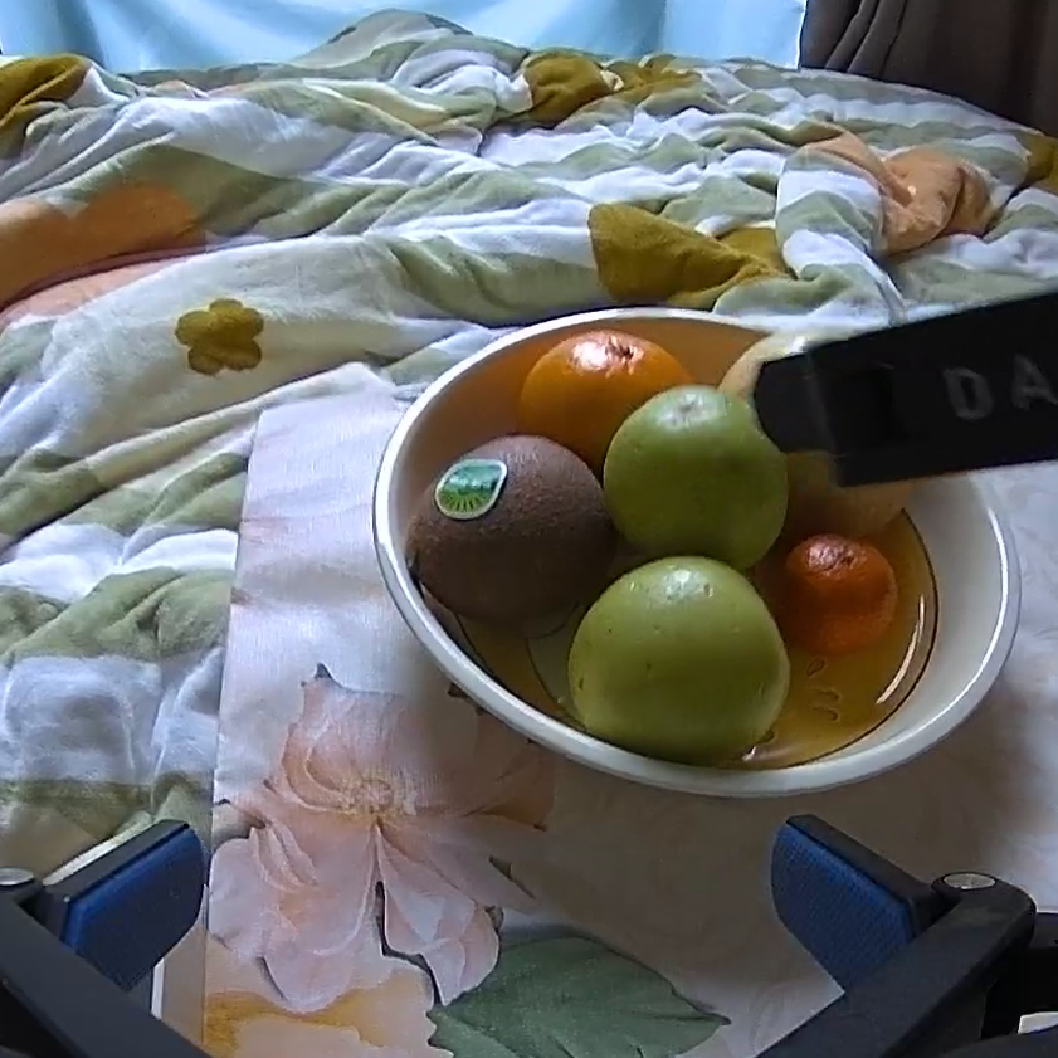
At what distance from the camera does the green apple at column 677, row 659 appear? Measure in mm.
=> about 214 millimeters
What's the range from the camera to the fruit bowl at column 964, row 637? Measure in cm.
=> about 24.9 centimeters
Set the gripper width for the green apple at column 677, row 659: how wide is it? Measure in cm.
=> about 5.3 centimeters
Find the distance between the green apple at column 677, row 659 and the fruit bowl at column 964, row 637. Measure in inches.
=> about 4.0 inches
